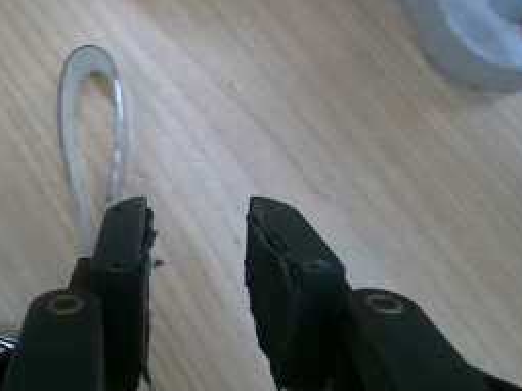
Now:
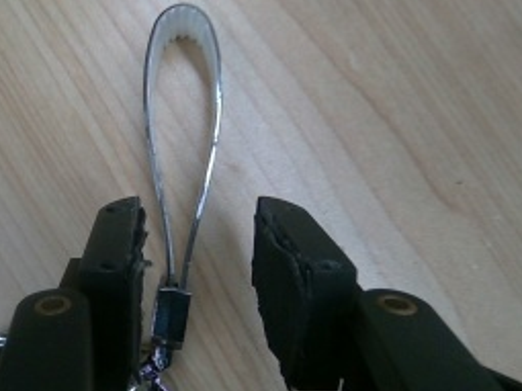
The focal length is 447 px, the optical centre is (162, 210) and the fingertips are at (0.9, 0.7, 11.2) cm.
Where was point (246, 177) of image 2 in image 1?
[153, 183]
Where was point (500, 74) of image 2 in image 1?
[355, 90]
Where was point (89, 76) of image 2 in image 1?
[20, 108]
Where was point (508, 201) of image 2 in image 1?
[370, 191]
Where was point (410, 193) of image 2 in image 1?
[290, 189]
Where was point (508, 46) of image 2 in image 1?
[359, 68]
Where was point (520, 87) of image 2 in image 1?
[372, 99]
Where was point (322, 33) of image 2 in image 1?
[210, 64]
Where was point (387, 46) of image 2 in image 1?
[264, 71]
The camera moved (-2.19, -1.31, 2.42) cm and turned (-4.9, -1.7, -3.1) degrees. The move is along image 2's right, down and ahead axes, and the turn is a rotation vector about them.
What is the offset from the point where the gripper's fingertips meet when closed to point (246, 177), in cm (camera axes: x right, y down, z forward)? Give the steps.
Match in image 1: (153, 183)
Lens distortion: small
With the camera's turn undone = (153, 183) rotated by (4.9, 1.7, 3.1) degrees = (169, 144)
Parallax in x = 169 − 246 = -77 px
Pixels from centre = 169 − 162 = 7 px
Depth = (focal length × move right − pixels from centre × move ahead) ÷ parallax = (447 × (-2.19) − 7 × 2.42) ÷ (-77) = (-978.93 − 16.94) ÷ (-77) = -995.87 ÷ (-77) = 12.9 cm
Right of the camera = (x − centre x) × depth ÷ focal length = (246 − 162) × 12.9 ÷ 447 = 2.4 cm
Down from the camera = (y − centre y) × depth ÷ focal length = (177 − 210) × 12.9 ÷ 447 = -1.0 cm
From the fingertips = (right, down, depth) − fingertips = (2.4, -1.0, 12.9) − (0.9, 0.7, 11.2) = (1.5, -1.7, 1.7) cm
Would the fingertips close on that exact spot? no
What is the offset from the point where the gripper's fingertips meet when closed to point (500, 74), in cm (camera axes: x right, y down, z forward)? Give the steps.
Match in image 1: (355, 90)
Lens distortion: small
With the camera's turn undone = (355, 90) rotated by (4.9, 1.7, 3.1) degrees = (384, 58)
Parallax in x = 384 − 500 = -116 px
Pixels from centre = 384 − 162 = 222 px
Depth = (focal length × move right − pixels from centre × move ahead) ÷ parallax = (447 × (-2.19) − 222 × 2.42) ÷ (-116) = (-978.93 − 537.24) ÷ (-116) = -1516.17 ÷ (-116) = 13.1 cm
Right of the camera = (x − centre x) × depth ÷ focal length = (500 − 162) × 13.1 ÷ 447 = 9.9 cm
Down from the camera = (y − centre y) × depth ÷ focal length = (74 − 210) × 13.1 ÷ 447 = -4.0 cm
From the fingertips = (right, down, depth) − fingertips = (9.9, -4.0, 13.1) − (0.9, 0.7, 11.2) = (9.0, -4.7, 1.9) cm
Would the fingertips close on that exact spot? no
